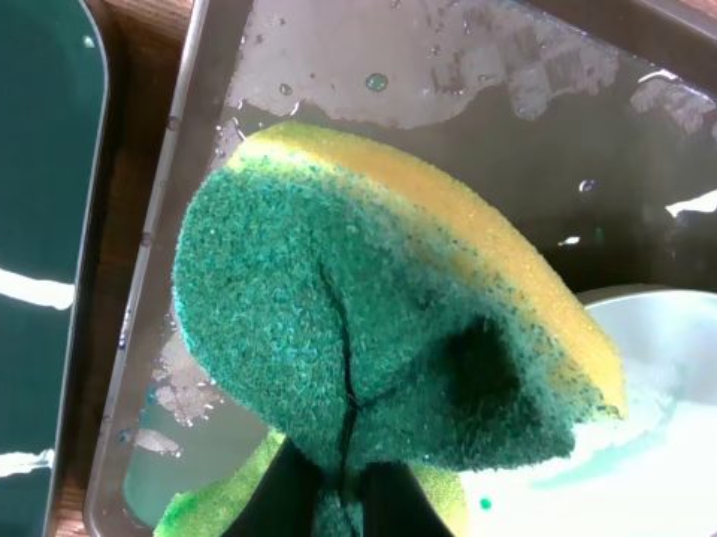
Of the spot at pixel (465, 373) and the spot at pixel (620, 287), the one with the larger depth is the spot at pixel (620, 287).
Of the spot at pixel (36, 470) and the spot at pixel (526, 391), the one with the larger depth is the spot at pixel (36, 470).
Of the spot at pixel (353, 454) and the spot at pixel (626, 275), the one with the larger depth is the spot at pixel (626, 275).
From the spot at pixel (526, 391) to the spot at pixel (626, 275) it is 157 mm.
